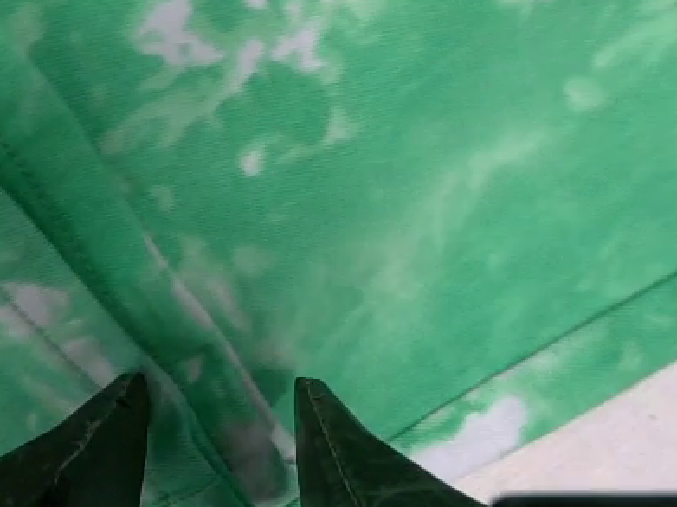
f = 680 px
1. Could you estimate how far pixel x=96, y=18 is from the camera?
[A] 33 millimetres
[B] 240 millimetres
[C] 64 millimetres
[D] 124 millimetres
D
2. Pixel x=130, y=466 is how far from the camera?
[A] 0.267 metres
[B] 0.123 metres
B
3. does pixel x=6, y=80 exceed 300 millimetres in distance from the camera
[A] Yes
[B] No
B
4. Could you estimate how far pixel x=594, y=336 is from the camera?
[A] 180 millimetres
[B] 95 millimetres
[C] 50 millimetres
A
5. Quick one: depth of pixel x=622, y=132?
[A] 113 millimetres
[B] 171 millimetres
B
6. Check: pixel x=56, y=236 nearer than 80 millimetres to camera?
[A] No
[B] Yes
A
